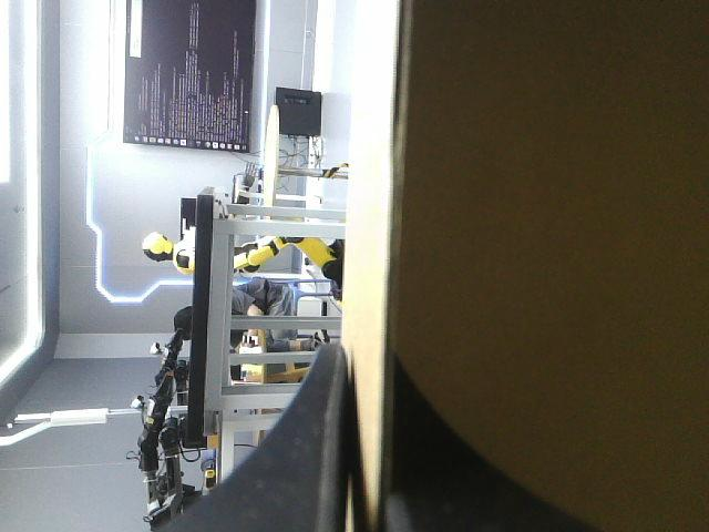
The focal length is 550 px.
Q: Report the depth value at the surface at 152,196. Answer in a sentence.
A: The camera is 5.8 metres from the surface at 152,196.
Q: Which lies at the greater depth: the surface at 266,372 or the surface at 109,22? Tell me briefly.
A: Looks like the surface at 109,22.
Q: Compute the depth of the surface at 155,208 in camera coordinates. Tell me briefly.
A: Close to 5.8 metres.
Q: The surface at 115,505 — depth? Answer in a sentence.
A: It's roughly 3.5 metres from the lens.
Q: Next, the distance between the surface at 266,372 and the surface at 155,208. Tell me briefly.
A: Roughly 3.1 metres in a straight line.
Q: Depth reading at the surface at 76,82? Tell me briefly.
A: 5.5 metres or so.
